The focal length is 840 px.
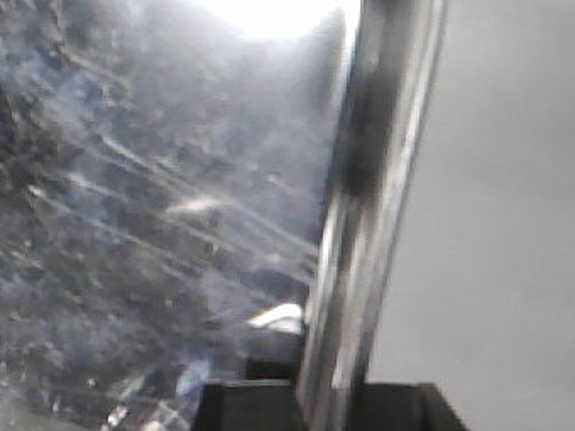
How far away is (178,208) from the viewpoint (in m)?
0.145

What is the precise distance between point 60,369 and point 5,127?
4.4 cm

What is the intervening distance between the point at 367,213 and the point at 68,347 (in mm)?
58

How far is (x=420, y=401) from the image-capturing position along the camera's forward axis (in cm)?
10.5

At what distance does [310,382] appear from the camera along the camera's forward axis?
0.134 meters

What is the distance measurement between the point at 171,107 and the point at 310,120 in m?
0.024

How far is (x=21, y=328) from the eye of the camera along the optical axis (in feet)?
0.498

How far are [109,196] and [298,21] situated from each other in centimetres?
4.4

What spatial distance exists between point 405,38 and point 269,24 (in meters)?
0.028

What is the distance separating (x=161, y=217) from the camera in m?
0.145

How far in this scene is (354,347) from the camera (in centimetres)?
13.2

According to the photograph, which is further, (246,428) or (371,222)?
(371,222)

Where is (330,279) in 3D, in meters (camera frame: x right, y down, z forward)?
(0.007, 0.011, 0.142)

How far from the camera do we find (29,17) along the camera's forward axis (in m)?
0.143

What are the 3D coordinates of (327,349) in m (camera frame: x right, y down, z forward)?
(0.007, 0.022, 0.138)

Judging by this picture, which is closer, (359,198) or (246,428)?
(246,428)

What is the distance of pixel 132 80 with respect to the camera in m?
0.143

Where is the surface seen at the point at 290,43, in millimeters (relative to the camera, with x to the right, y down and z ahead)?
(0, -29, 138)

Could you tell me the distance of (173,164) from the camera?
144 millimetres

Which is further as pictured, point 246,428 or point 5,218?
point 5,218

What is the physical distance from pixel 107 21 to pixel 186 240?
0.039 metres
